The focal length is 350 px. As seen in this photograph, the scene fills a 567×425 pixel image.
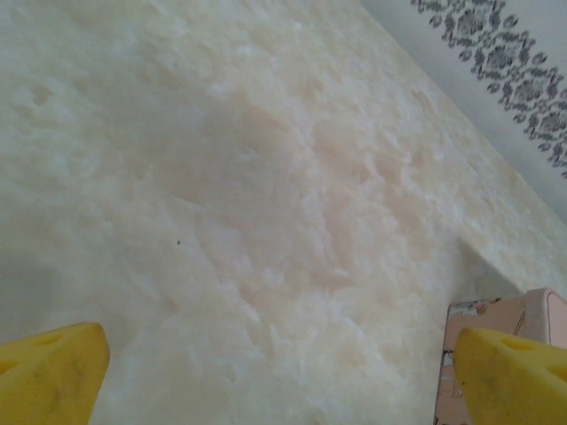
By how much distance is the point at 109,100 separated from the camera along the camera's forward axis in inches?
8.92

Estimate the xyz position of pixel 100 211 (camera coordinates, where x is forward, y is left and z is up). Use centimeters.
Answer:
(20.2, 10.7, 0.1)

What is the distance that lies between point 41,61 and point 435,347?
0.369 metres

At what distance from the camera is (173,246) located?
0.217 m

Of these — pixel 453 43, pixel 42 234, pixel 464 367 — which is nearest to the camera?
pixel 464 367

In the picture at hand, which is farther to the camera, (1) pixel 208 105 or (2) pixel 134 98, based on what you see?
(1) pixel 208 105

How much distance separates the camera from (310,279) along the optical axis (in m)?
0.263

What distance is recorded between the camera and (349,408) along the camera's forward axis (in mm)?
244

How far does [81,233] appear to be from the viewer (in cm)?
19.2

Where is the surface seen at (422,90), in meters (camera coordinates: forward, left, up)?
(0.450, -0.179, 0.156)

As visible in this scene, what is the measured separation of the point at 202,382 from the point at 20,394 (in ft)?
0.494

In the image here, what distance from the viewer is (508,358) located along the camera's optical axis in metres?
0.074

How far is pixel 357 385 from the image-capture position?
25.4cm

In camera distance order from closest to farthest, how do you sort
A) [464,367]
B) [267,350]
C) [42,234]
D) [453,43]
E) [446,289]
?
[464,367], [42,234], [267,350], [446,289], [453,43]

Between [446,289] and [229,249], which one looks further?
[446,289]

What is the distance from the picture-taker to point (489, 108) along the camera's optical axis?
48.7cm

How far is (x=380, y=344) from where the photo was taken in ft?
0.912

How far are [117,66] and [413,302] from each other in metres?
0.304

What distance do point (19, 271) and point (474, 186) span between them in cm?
46.2

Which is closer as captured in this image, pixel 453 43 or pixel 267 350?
pixel 267 350

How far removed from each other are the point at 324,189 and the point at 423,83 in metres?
0.261

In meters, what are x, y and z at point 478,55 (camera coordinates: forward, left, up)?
(0.446, -0.249, 0.200)

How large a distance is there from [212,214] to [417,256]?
20.7cm
